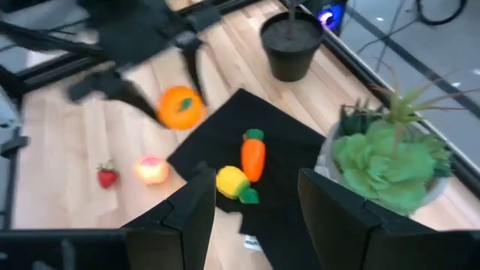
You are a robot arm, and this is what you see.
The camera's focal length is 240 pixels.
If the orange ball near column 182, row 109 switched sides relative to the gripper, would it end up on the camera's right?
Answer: yes
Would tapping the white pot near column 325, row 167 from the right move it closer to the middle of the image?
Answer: yes
